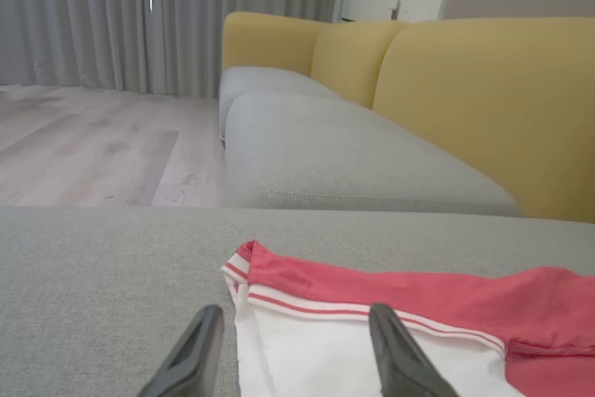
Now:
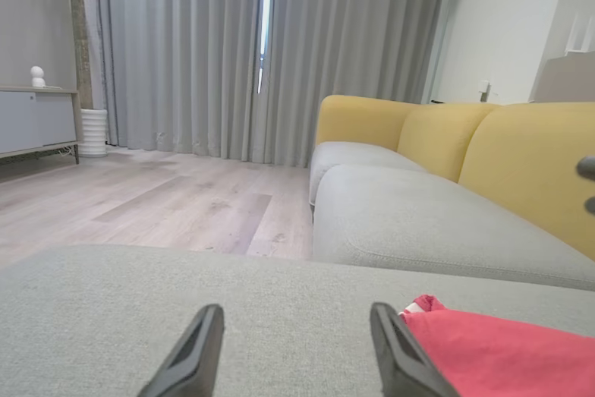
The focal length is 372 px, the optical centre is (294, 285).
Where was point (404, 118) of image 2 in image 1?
[315, 39]
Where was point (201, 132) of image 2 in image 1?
[88, 60]
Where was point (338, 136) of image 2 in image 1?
[246, 60]
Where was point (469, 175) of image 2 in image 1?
[382, 101]
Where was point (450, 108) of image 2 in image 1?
[360, 26]
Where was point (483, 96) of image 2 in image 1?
[393, 14]
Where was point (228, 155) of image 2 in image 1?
[124, 87]
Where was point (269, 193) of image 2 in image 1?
[176, 128]
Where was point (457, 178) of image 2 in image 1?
[370, 105]
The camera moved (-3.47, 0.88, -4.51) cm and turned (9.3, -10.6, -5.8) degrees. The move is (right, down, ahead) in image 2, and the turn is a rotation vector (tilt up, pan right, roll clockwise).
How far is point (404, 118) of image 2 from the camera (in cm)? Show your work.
In image 1: (315, 39)
Lens distortion: small
With the camera's turn undone = (315, 39) rotated by (-9.3, 10.6, 5.8) degrees = (401, 118)
Shift in x = 401 − 404 = -3 px, too small to triangulate
Estimated depth ≈ 261.9 cm
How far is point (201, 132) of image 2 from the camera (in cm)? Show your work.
In image 1: (88, 60)
Lens distortion: too large to triangulate
Estimated depth ≈ 360.0 cm
